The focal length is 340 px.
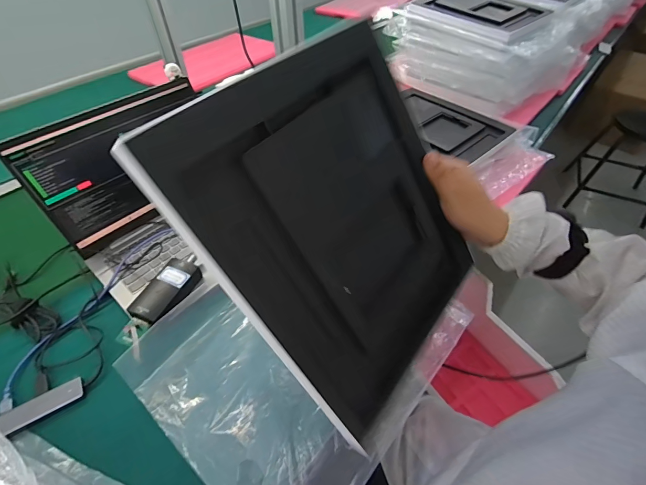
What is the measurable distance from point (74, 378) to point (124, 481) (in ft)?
0.51

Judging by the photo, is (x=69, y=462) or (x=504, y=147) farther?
(x=504, y=147)

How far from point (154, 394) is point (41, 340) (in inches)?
7.68

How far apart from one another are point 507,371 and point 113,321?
1.16 metres

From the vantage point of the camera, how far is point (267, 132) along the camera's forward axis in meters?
0.23

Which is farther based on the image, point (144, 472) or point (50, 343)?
point (50, 343)

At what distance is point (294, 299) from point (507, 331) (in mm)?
1033

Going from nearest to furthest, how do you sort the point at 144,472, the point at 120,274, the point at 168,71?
1. the point at 144,472
2. the point at 120,274
3. the point at 168,71

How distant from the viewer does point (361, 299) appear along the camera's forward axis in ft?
0.98

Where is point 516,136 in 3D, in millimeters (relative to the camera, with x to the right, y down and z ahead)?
(432, -237, 751)

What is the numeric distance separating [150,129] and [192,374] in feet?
1.21

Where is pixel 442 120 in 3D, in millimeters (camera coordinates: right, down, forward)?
(285, -290, 800)

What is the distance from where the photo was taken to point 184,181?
204mm

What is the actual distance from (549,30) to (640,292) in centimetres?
85.2

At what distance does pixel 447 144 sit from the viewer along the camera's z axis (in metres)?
0.81

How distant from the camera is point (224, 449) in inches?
15.81

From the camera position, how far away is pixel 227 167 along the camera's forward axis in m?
0.22

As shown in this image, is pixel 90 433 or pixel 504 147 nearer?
pixel 90 433

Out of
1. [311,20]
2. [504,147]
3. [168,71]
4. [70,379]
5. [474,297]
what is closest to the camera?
[70,379]

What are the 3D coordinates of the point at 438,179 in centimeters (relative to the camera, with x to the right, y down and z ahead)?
(12.3, -6.7, 35.8)

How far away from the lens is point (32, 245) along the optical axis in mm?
926

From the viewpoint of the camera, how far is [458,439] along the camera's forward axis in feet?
1.84

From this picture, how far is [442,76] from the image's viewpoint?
36.80 inches
